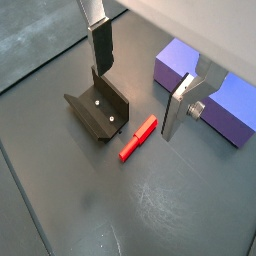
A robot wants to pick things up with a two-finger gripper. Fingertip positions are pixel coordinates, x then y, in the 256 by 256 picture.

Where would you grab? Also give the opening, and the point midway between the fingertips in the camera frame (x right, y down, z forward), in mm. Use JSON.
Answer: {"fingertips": [[131, 130], [145, 149]], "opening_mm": 44, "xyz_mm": [27, 19, 328]}

